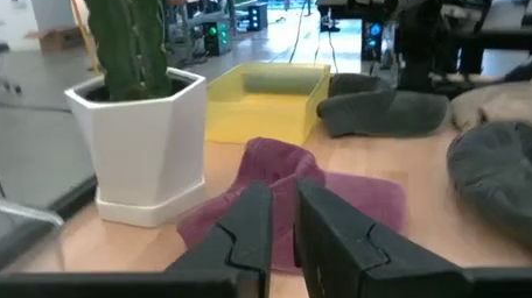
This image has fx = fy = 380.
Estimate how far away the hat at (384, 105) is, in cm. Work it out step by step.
Actual size ~ 19.9 cm
Endpoints: (319, 105), (448, 105)
Size in pixels = 448 - 319 = 129 px
Depth = focal length * actual size / size in pixels = 380 * 19.9 / 129 = 58.6 cm
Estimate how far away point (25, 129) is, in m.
3.138
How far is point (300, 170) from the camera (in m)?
0.371
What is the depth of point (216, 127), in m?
0.579
